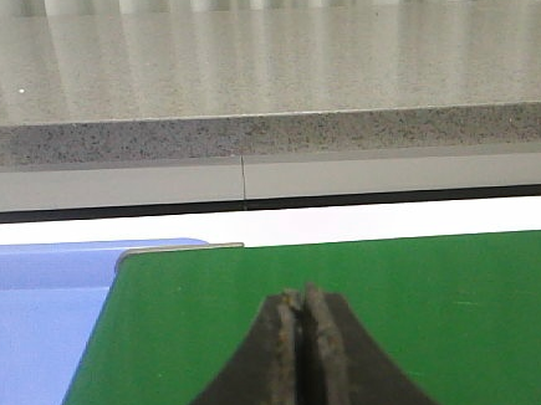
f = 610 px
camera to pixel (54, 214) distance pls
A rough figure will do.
Maybe 59 cm.
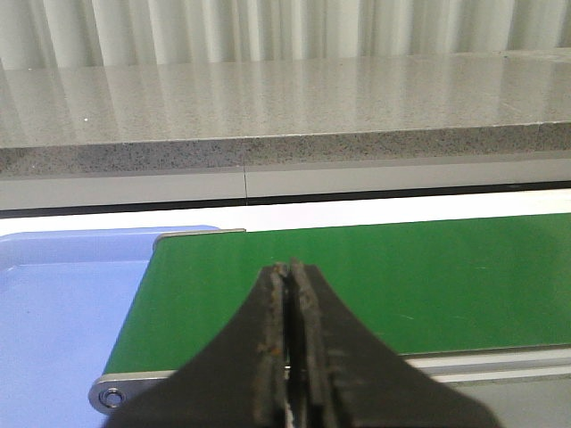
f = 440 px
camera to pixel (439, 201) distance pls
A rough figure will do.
Maybe 56 cm.
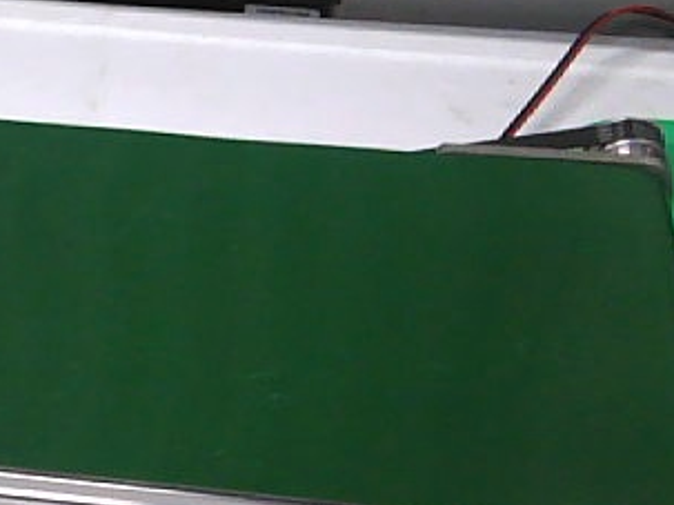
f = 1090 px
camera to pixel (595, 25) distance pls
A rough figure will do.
Maybe 53 cm.
